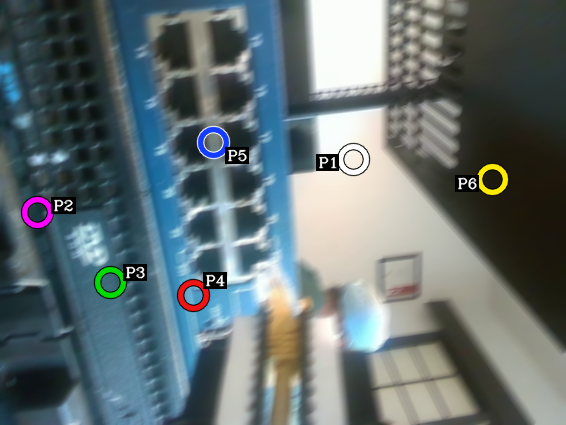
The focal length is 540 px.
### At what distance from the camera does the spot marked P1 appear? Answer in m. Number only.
2.959

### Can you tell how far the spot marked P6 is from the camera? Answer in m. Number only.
0.365

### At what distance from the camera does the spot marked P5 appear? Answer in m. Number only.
0.163

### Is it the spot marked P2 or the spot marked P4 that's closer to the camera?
spot marked P2

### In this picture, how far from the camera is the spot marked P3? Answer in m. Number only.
0.166

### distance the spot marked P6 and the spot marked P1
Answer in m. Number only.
2.615

